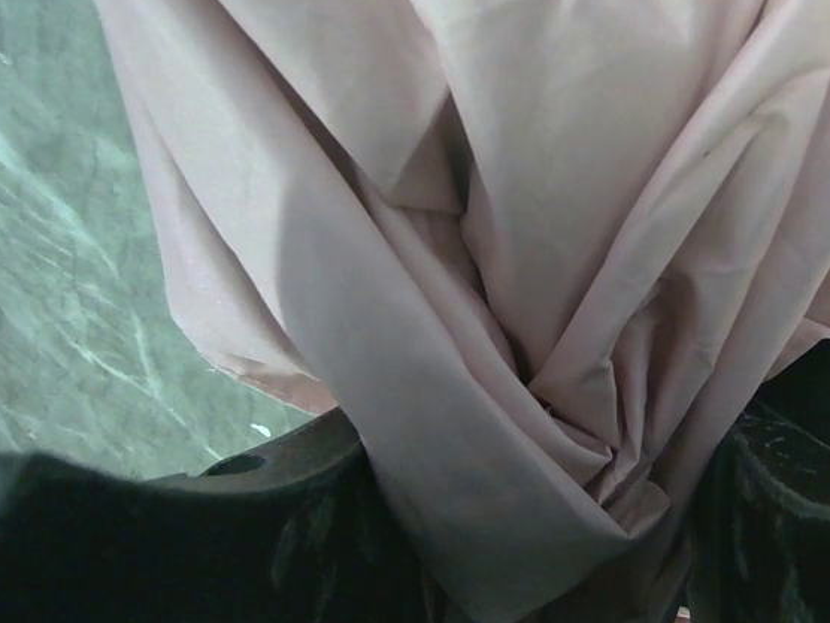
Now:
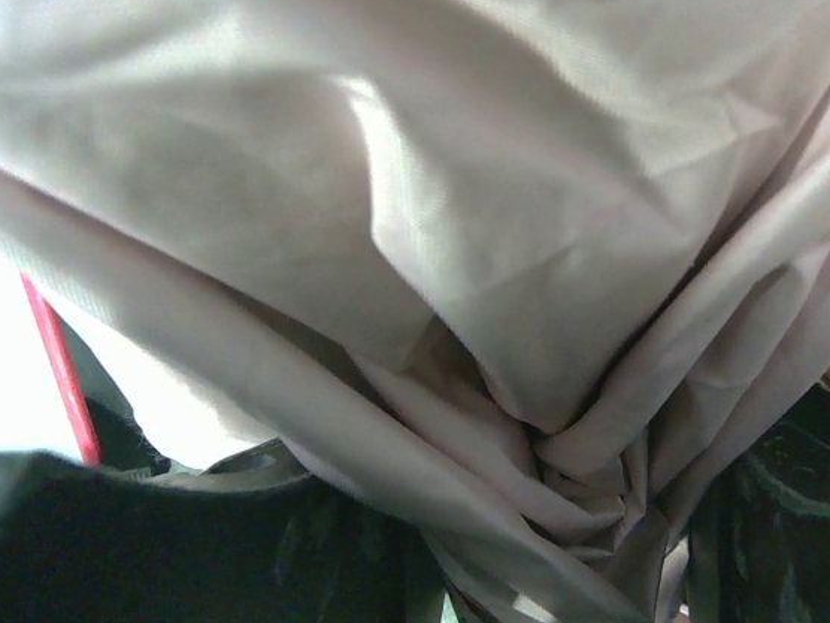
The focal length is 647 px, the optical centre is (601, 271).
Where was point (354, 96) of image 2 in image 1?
out of view
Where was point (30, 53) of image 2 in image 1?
out of view
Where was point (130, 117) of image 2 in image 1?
out of view
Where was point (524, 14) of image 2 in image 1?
out of view
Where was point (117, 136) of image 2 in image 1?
out of view
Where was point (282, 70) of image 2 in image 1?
out of view
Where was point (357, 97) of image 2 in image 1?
out of view
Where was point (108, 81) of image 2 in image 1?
out of view
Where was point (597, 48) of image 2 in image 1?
out of view
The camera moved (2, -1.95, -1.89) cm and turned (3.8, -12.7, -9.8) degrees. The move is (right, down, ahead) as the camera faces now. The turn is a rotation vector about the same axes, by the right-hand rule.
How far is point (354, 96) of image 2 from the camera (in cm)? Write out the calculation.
In image 1: out of view, so can't triangulate
Depth by eye ~ 8.1 cm
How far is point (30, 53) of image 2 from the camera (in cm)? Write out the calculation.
In image 1: out of view, so can't triangulate
Depth by eye ~ 7.6 cm
